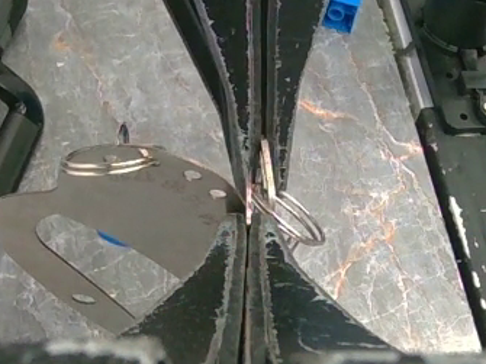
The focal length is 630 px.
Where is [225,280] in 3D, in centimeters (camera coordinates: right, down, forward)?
(-0.3, 1.6, 10.5)

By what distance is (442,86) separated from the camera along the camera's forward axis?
0.480 metres

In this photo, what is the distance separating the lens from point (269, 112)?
0.165 metres

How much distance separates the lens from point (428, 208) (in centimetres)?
43.7

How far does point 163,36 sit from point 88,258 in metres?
0.194

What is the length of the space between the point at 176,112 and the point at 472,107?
0.224m

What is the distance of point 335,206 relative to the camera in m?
0.432

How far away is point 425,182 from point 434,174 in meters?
0.014

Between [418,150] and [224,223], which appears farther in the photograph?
[418,150]

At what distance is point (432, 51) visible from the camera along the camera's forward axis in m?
0.495

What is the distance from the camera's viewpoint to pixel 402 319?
0.396 metres

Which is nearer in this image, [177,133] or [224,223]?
[224,223]

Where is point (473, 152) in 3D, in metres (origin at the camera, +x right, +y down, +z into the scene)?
(0.171, -0.022, 0.460)

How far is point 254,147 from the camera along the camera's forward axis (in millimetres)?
167

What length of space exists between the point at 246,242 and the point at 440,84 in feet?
1.291

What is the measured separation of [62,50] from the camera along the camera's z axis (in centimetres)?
48.4

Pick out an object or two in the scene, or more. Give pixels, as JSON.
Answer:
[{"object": "small split ring", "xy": [293, 218]}]

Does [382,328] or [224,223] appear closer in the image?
[224,223]
